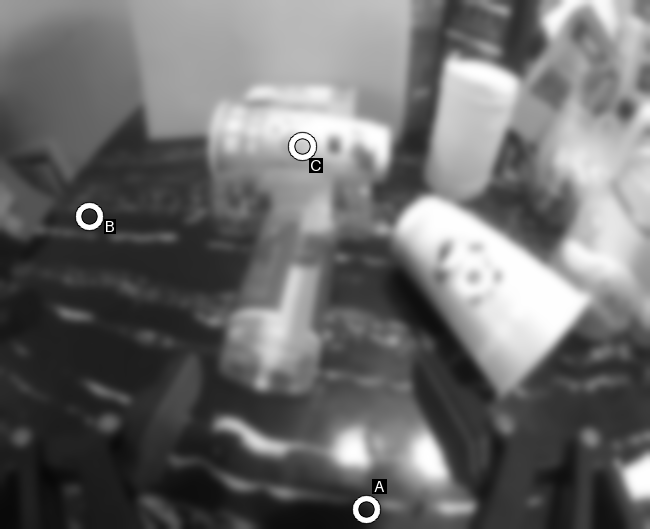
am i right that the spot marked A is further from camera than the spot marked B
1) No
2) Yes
1) No
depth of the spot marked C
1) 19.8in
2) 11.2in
2) 11.2in
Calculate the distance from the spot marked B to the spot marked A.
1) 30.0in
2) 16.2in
2) 16.2in
